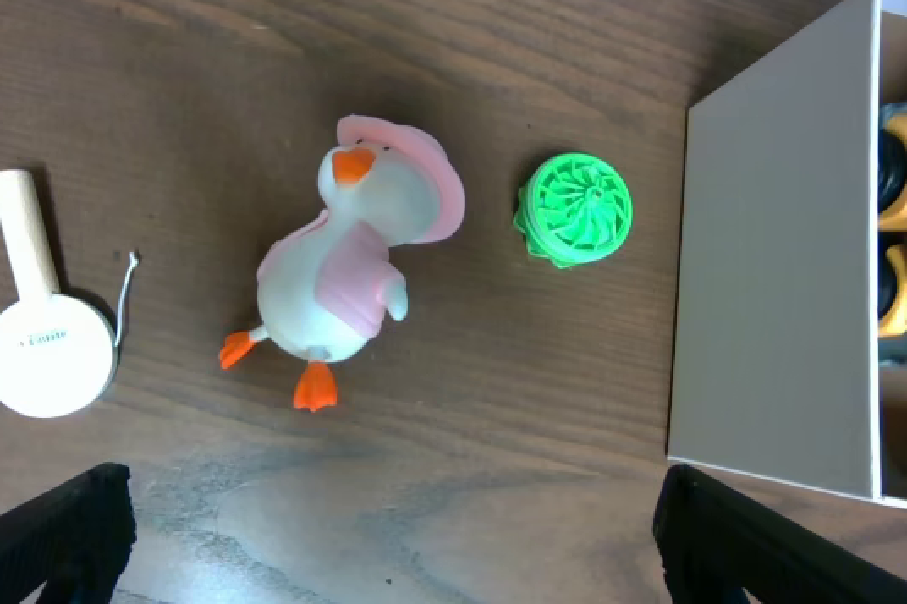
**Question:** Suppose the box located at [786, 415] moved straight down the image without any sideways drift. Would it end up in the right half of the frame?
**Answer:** yes

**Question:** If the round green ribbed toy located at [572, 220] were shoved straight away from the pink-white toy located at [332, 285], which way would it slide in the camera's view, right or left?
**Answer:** right

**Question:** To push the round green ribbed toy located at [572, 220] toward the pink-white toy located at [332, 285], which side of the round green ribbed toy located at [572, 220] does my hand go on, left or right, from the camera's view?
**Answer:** right

